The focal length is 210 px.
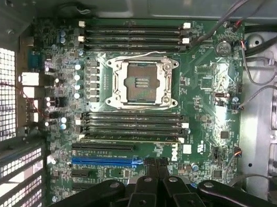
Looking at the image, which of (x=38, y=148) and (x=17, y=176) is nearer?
(x=17, y=176)

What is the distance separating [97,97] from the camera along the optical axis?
30.4 centimetres

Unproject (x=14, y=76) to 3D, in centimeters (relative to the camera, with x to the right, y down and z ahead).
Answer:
(-16.1, -3.5, 27.1)

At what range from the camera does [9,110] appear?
10.39 inches

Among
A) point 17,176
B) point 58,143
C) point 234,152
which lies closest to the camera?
point 17,176

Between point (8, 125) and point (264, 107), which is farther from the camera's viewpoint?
point (264, 107)

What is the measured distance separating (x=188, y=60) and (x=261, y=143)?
0.17 m

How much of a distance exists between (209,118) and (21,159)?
0.25 m

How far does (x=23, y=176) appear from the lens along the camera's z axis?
0.864ft

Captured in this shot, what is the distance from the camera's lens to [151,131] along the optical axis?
0.30m

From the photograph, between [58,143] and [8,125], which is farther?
[58,143]

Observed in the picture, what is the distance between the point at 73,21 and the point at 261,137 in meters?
0.33

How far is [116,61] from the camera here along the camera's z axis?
0.30 metres

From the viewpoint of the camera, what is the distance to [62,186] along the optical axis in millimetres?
317

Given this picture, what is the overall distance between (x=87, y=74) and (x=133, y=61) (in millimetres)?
70

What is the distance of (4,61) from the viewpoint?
25.2 centimetres

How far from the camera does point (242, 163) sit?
30.5 cm

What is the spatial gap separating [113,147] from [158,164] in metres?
0.17

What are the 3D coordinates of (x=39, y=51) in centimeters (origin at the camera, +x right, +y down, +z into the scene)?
(-14.5, -7.6, 30.7)

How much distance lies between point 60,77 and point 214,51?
22.7 cm

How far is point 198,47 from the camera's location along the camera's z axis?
0.29m

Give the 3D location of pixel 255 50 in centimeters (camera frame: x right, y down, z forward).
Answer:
(17.3, -7.8, 29.4)

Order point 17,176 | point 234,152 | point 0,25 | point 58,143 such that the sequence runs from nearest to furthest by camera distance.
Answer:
1. point 0,25
2. point 17,176
3. point 234,152
4. point 58,143
